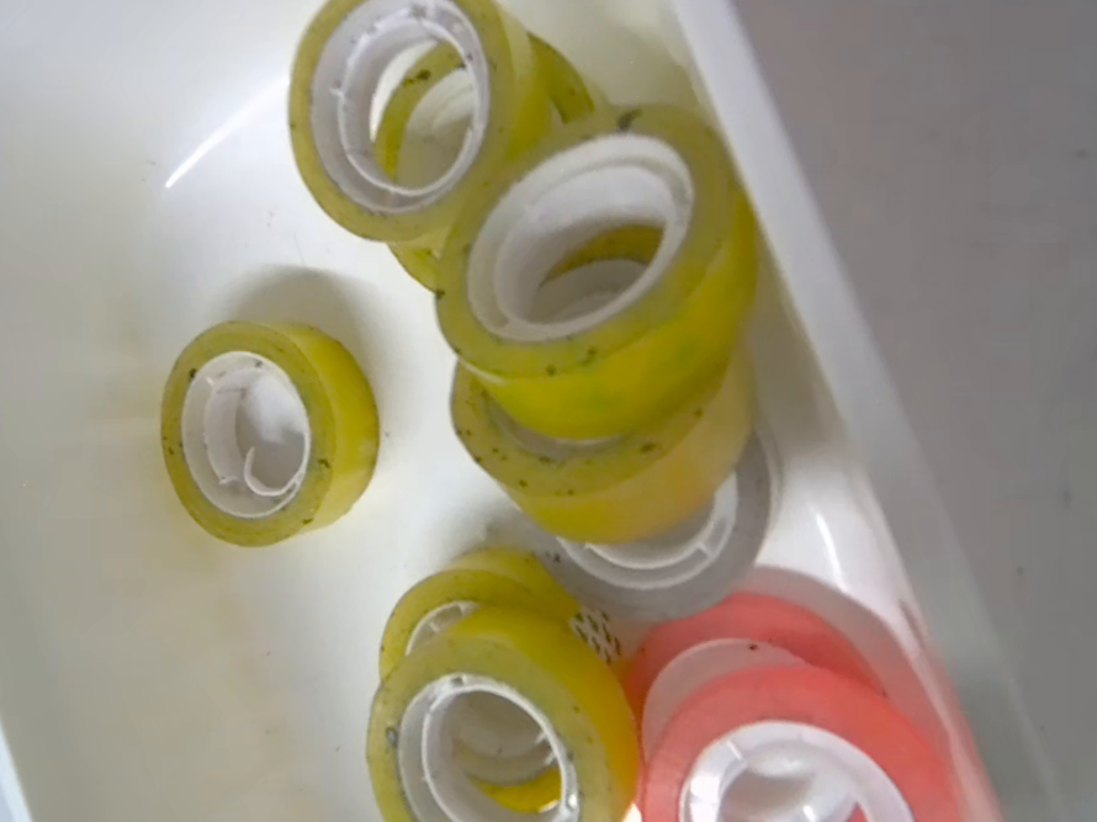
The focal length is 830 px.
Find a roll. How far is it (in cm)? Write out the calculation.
Position in the image: (571, 345)
Edges: (529, 152), (684, 401)
Apparent size = sqrt((684 - 529)^2 + (401 - 152)^2) = 293 px
Physical size ≈ 4.6 cm
Depth = focal length * physical size / apparent size = 830 * 4.6 / 293 = 13.0 cm
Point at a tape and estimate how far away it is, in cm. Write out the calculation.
Position in the image: (268, 417)
Edges: (160, 433), (377, 433)
Apparent size = 377 - 160 = 217 px
Physical size ≈ 5.2 cm
Depth = focal length * physical size / apparent size = 830 * 5.2 / 217 = 19.9 cm
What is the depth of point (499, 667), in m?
0.150
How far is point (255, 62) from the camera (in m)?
0.186
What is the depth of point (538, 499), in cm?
13.4
